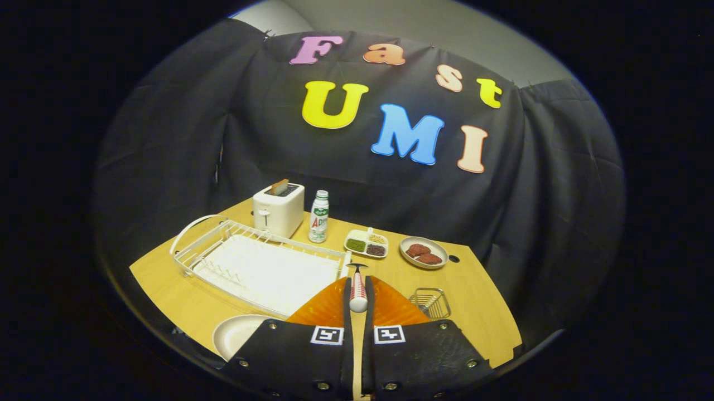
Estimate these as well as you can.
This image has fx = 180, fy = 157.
Depth estimate for pixel (371, 193), please. Report lengths in centimeters. Leave out the unit. 92.7
Depth estimate for pixel (359, 258), please. Report lengths in centimeters. Leave out the unit. 58.6
Depth estimate for pixel (496, 245), please. Report lengths in centimeters. Leave out the unit. 85.9
Depth estimate for pixel (244, 142), please. Report lengths in centimeters. Leave out the unit. 78.8
Depth estimate for pixel (235, 108), please. Report lengths in centimeters. Leave out the unit. 68.3
Depth estimate for pixel (236, 278), please. Report lengths in centimeters. Leave out the unit. 34.7
